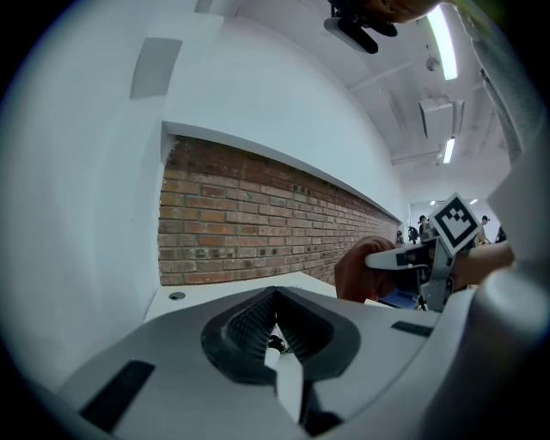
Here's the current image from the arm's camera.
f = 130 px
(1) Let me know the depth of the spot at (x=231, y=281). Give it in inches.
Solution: 24.4 in
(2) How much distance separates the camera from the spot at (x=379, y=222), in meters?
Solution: 1.922 m
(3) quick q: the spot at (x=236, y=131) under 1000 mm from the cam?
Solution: yep
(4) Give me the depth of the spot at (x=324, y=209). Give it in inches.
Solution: 40.5 in
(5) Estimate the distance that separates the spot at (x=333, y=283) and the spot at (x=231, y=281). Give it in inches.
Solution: 37.7 in
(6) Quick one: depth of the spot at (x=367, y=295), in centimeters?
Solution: 19.4 cm
